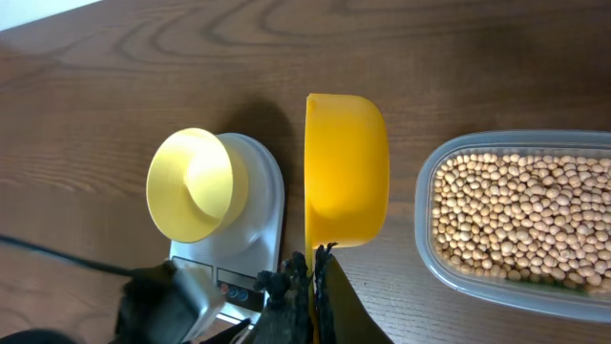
From where the picture was taken, point column 391, row 185 is about 31.7 centimetres away.
Looking at point column 233, row 278 and point column 540, row 62, what sits nearer the lens is point column 540, row 62.
In camera coordinates, point column 556, row 188 has a depth of 21.8 centimetres.
